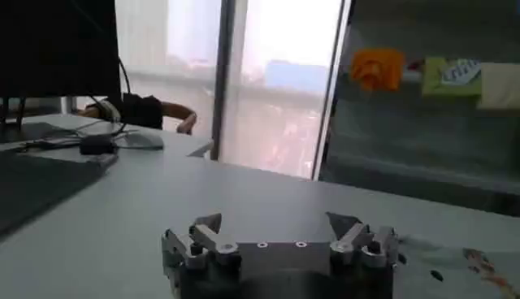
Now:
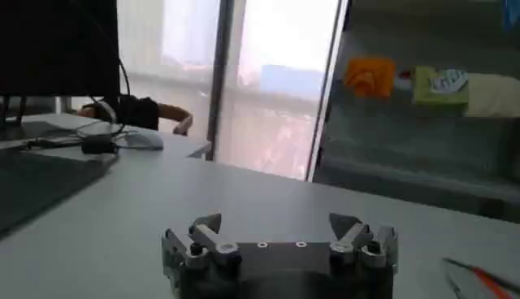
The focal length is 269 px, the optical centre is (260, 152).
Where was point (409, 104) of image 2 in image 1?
[419, 97]
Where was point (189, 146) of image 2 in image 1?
[191, 145]
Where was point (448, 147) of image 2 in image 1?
[459, 140]
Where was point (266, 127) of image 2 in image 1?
[271, 124]
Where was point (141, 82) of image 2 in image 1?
[145, 81]
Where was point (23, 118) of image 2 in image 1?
[24, 119]
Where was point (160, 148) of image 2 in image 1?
[160, 147]
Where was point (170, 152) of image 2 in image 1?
[171, 151]
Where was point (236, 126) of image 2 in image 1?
[240, 123]
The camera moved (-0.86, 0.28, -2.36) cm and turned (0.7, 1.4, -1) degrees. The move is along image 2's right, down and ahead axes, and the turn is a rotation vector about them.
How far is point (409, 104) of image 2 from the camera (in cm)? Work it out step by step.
In image 1: (419, 97)
Lens distortion: small
With the camera's turn undone = (419, 97) rotated by (-0.7, -1.4, 1) degrees = (411, 104)
Disparity in x = 411 − 409 = 2 px, too small to triangulate
Depth by eye ≈ 137.6 cm
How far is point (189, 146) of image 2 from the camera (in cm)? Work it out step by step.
In image 1: (191, 145)
Lens distortion: small
With the camera's turn undone = (191, 145) rotated by (-0.7, -1.4, 1) degrees = (184, 147)
Disparity in x = 184 − 189 = -5 px, too small to triangulate
Depth by eye ≈ 77.7 cm
